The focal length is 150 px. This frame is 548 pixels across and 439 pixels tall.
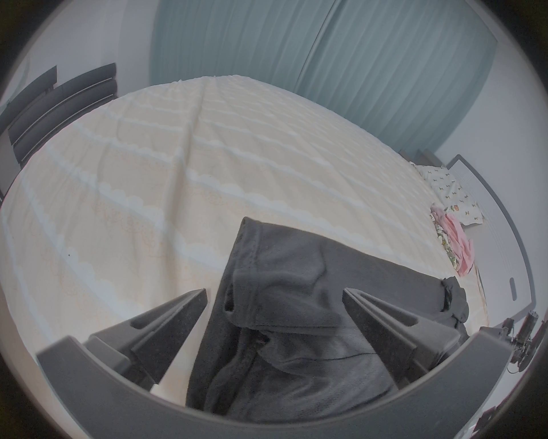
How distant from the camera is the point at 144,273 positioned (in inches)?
3.36

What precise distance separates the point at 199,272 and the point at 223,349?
0.188 feet

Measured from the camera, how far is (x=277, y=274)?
103 mm

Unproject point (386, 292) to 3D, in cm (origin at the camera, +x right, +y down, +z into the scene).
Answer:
(13.0, 8.3, 13.3)

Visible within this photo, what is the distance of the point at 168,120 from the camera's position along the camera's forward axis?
0.21m

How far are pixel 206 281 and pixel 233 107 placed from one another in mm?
401

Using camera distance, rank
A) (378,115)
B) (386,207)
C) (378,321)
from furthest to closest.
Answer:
(378,115)
(386,207)
(378,321)

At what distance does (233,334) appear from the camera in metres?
0.08

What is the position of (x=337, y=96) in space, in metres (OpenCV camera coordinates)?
(0.569, -1.076, 1.004)

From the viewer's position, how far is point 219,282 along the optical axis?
0.10 metres

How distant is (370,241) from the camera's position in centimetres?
18.7

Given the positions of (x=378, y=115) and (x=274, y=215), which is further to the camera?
(x=378, y=115)

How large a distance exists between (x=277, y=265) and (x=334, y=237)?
92mm

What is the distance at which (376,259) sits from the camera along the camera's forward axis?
0.528ft

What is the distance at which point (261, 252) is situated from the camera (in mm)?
115

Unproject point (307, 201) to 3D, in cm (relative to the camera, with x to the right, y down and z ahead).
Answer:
(4.4, -2.4, 18.8)

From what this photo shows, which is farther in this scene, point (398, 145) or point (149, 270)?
point (398, 145)

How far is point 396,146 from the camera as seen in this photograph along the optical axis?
1.20 metres

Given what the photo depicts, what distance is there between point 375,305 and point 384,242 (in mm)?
181

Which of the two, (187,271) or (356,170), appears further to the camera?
(356,170)

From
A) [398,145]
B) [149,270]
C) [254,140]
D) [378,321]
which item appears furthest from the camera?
[398,145]

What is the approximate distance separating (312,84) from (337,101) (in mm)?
259

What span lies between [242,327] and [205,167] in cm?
17.0
